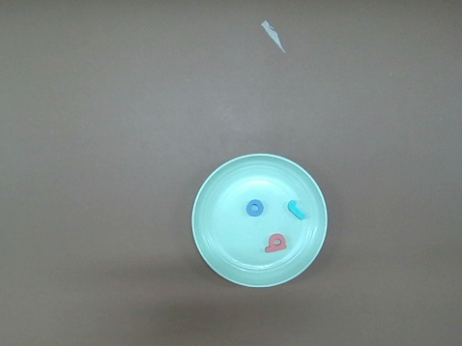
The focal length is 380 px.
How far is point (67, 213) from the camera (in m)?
0.580
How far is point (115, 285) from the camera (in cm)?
58.9
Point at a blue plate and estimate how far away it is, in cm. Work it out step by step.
Location: (259, 215)
Edges: (192, 220), (327, 220)
Size in pixels = 327 − 192 = 135 px
Actual size ≈ 19.6 cm
Distance from the camera = focal length × actual size ÷ size in pixels = 380 × 19.6 ÷ 135 = 55.2 cm
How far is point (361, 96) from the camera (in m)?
0.554
